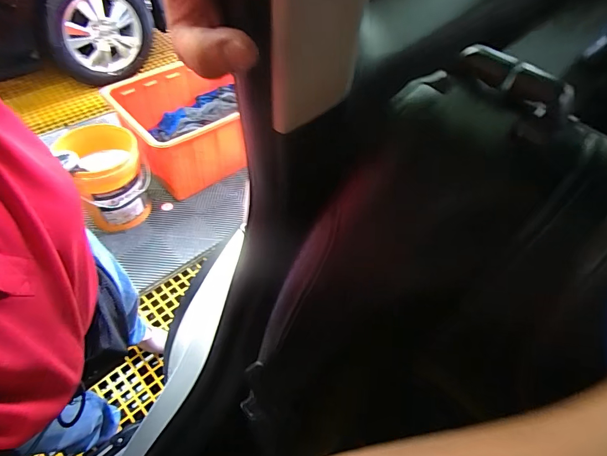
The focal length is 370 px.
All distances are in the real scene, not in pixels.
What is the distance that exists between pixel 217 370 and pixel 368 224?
1.238 feet

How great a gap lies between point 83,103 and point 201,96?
0.956 metres

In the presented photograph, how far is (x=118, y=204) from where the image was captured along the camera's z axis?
1576 mm

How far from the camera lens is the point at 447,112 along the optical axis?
0.257m

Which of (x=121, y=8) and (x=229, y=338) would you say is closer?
(x=229, y=338)

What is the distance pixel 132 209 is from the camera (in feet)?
5.554

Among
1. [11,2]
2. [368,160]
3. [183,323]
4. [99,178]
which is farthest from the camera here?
[11,2]

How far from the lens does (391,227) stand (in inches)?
12.43

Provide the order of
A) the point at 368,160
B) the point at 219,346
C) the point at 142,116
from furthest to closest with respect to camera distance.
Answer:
1. the point at 142,116
2. the point at 219,346
3. the point at 368,160

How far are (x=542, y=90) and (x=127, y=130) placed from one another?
163.2cm

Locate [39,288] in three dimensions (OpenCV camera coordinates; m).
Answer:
(-0.201, 0.046, 0.285)

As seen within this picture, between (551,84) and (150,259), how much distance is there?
1.654 metres

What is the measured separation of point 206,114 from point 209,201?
45.1cm

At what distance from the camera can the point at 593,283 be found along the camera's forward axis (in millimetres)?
219

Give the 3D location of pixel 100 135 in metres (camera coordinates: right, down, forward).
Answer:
(-0.879, -0.402, 1.623)

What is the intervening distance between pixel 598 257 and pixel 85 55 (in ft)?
9.042

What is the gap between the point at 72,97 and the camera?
2.402m

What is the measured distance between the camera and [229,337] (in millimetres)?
578

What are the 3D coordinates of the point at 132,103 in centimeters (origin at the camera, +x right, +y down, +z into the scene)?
(-85.4, -62.0, 186.9)

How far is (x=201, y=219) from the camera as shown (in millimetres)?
1823

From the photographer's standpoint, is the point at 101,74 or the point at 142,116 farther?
the point at 101,74

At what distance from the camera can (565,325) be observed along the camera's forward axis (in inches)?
9.43
